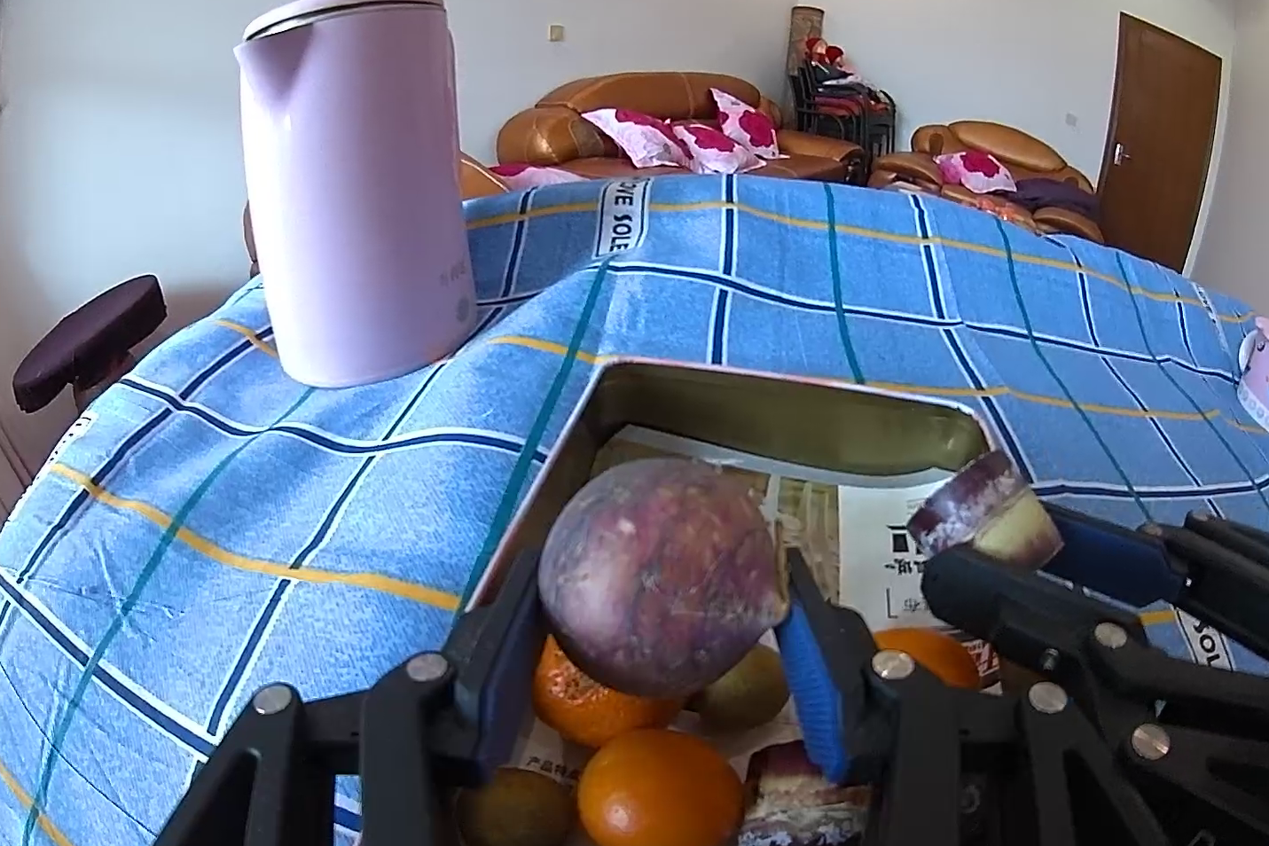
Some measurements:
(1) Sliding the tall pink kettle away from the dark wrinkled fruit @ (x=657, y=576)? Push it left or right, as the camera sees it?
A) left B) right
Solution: A)
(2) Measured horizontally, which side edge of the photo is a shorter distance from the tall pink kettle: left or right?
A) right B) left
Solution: B)
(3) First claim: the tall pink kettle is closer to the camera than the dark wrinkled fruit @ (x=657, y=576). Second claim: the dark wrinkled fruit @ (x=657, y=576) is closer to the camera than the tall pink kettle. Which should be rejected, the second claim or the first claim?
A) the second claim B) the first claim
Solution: B)
